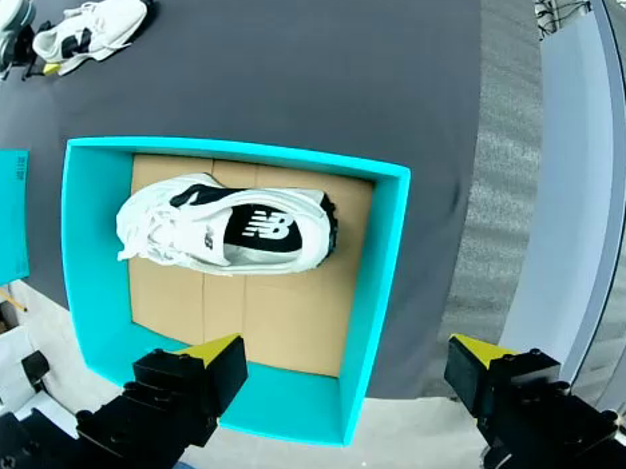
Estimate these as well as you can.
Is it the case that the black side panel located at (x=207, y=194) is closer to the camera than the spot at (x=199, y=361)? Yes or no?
no
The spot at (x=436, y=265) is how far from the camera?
35.0 centimeters
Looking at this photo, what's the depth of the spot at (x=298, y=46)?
31.9 centimeters
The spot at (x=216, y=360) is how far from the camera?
8.8 centimeters
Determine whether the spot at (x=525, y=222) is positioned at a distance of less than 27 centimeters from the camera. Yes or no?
no
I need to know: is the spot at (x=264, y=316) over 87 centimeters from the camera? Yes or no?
no
